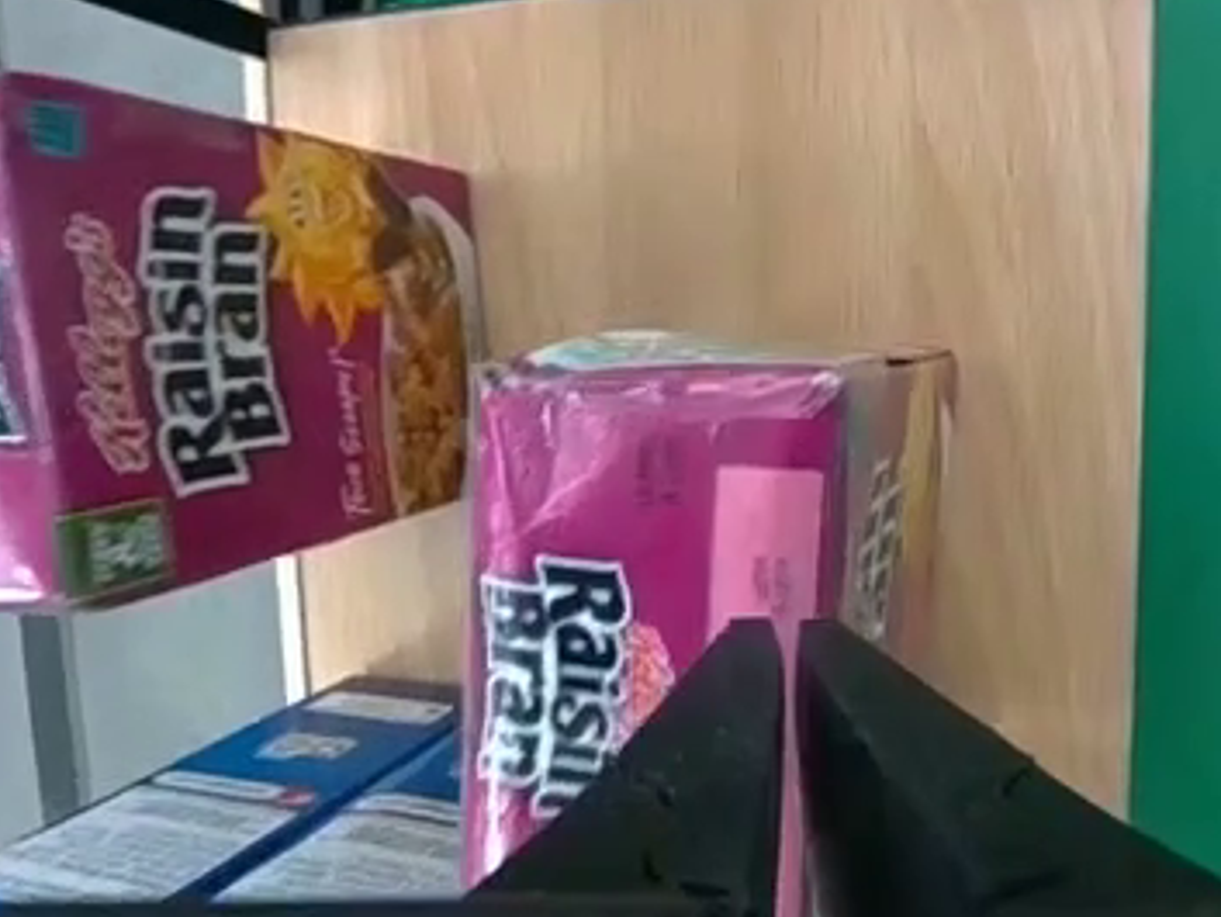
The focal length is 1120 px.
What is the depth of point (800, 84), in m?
0.226
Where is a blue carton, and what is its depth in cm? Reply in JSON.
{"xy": [195, 825], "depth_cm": 19.2}
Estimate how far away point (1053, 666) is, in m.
0.225
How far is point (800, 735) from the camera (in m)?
0.094
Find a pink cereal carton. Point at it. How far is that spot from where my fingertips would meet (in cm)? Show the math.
Where the fingertips would meet: pixel (788, 667), depth: about 11.0 cm
Pink cereal carton: pixel (140, 288), depth: about 16.2 cm
Forward = object depth - fingertip depth = 16.2 - 11.0 = 5.2 cm
Right of the fingertips: about -8.9 cm
Down from the fingertips: about -4.6 cm
Straight-line distance = sqrt(forward^2 + right^2 + down^2) = sqrt(5.2^2 + (-8.9)^2 + (-4.6)^2) = 11.3 cm
